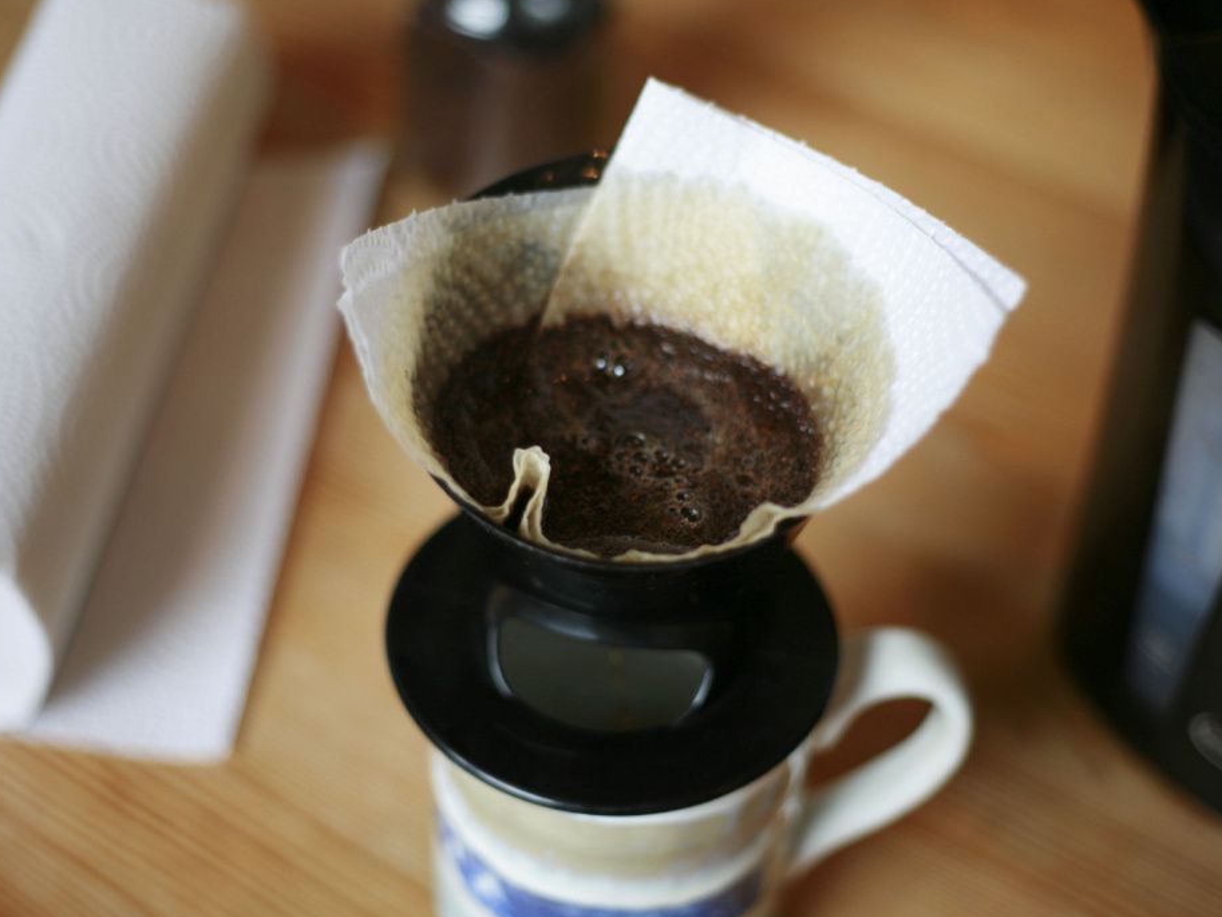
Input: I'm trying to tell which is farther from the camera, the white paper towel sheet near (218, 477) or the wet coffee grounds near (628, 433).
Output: the white paper towel sheet
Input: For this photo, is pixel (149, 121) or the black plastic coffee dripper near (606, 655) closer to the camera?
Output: the black plastic coffee dripper near (606, 655)
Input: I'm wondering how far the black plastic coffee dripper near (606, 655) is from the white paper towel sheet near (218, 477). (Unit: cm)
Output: approx. 22.8cm
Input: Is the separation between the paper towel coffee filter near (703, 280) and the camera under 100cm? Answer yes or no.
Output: yes
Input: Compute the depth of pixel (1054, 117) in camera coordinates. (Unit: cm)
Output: approx. 92.2cm
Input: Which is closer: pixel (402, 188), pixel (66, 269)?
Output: pixel (66, 269)
